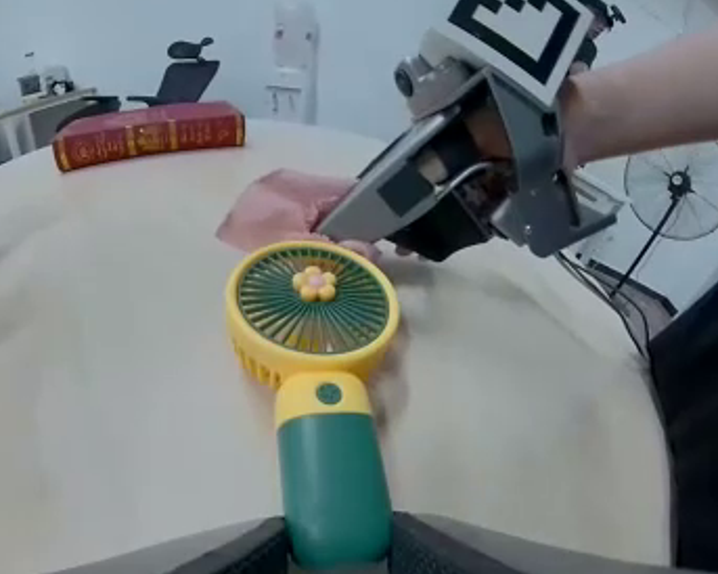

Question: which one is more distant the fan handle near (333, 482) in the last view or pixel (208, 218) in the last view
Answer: pixel (208, 218) in the last view

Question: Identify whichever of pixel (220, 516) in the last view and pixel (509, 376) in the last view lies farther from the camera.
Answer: pixel (509, 376) in the last view

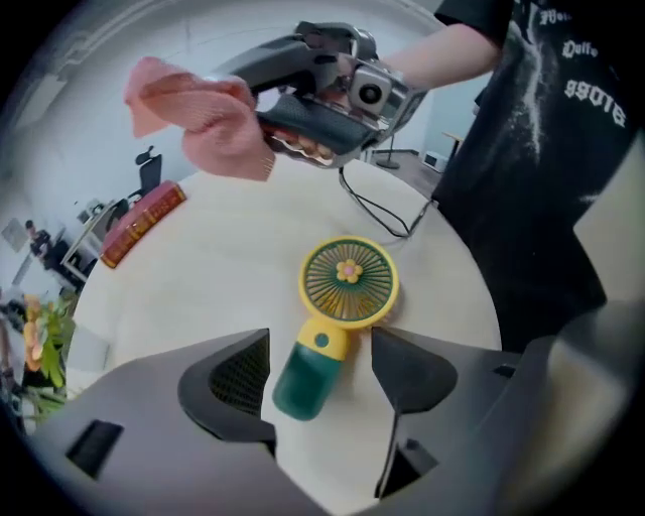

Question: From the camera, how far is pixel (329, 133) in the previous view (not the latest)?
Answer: 65.9 centimetres

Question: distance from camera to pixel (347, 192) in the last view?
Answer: 26.4 centimetres

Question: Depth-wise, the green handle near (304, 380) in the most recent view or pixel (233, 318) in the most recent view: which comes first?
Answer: the green handle near (304, 380) in the most recent view

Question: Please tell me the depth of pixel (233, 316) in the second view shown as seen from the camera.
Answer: 13.9 centimetres

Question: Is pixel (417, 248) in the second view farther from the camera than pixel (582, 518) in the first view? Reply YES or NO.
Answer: YES

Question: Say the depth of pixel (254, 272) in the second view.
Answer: 17.1 centimetres

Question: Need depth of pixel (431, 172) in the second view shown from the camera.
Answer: 231.1 centimetres

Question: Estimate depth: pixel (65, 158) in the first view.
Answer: 34.1 centimetres

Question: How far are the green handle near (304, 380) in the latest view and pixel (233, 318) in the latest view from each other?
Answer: 9.7 centimetres

